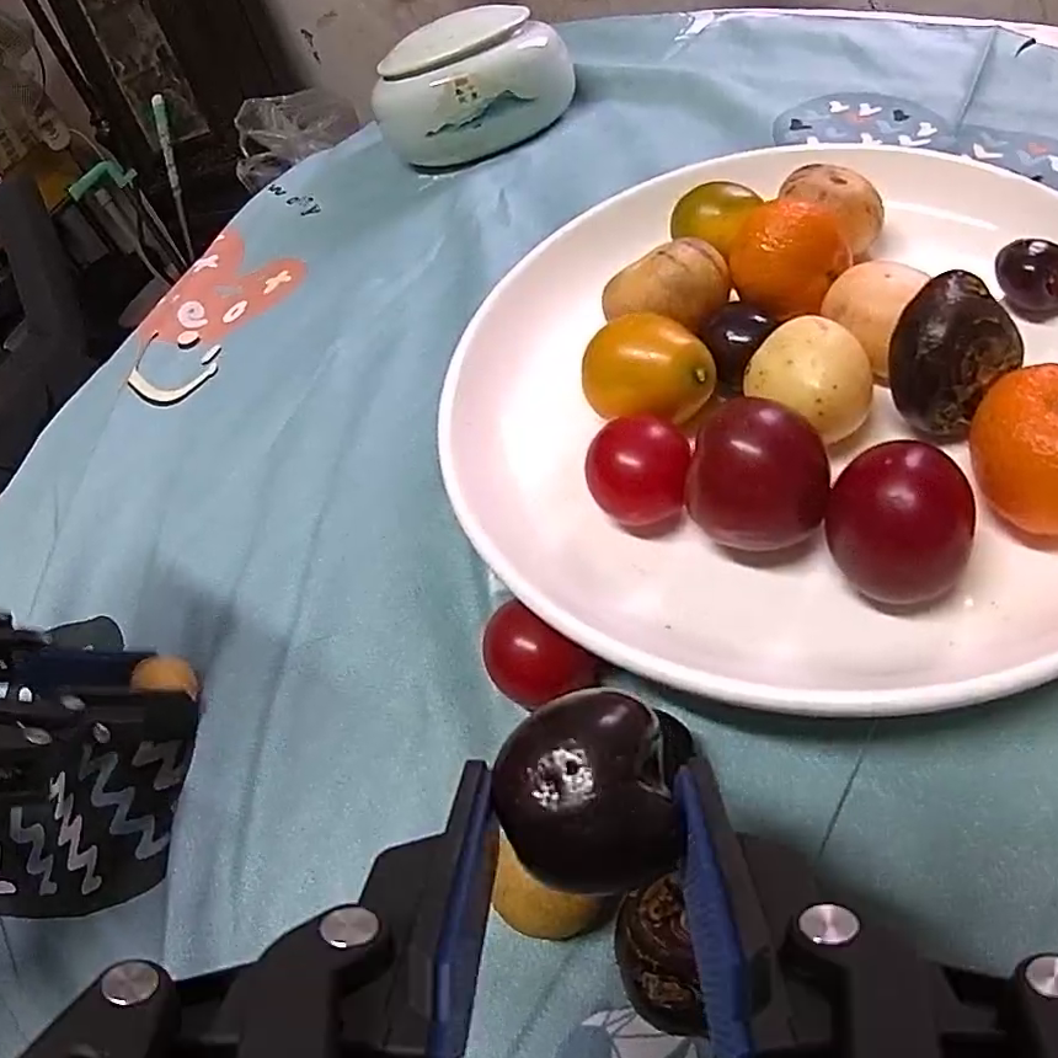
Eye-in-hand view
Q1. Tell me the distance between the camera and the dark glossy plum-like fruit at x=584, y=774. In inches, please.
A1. Somewhere near 4.2 in.

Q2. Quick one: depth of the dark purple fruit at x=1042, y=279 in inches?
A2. Its depth is about 8.3 in.

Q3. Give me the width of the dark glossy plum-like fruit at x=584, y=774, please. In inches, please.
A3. Just about 1.1 in.

